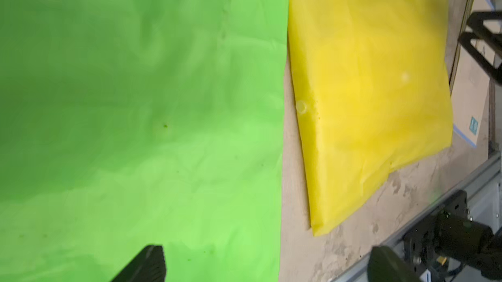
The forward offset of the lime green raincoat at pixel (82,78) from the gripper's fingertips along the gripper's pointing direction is 72 millimeters.
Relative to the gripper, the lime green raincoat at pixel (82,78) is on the left.
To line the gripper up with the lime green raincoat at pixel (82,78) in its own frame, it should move 102 millimeters left and 35 millimeters up.
